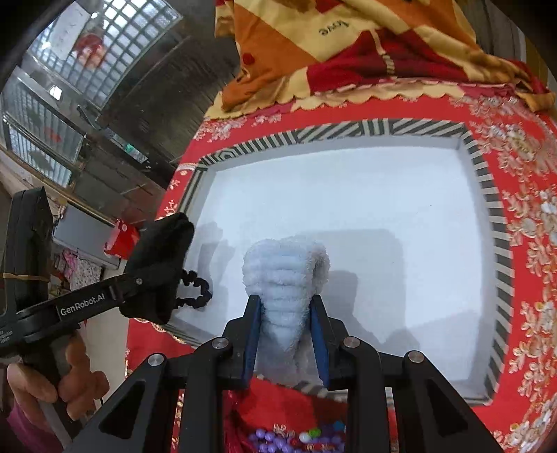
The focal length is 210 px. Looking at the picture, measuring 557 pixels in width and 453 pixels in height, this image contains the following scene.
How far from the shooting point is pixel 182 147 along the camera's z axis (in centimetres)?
86.2

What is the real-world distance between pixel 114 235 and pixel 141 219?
0.557 m

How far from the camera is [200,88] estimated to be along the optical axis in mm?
550

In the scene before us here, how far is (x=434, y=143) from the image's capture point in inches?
6.10

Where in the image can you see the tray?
(501, 244)

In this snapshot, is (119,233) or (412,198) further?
(119,233)

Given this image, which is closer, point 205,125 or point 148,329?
point 148,329

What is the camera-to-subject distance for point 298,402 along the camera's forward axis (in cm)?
14.2

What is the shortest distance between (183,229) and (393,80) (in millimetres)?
352

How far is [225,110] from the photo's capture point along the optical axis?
37.5 centimetres

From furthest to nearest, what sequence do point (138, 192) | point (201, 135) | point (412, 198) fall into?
point (138, 192) > point (201, 135) > point (412, 198)

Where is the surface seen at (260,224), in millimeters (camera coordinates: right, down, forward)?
(-21, -24, 222)

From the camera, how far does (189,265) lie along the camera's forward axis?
0.251 meters

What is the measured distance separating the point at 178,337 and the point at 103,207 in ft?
7.720

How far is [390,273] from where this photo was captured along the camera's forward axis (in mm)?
148

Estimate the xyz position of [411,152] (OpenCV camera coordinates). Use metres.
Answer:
(0.131, -0.095, 0.172)

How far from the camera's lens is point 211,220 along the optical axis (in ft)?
0.858

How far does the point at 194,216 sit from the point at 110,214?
235.1 centimetres
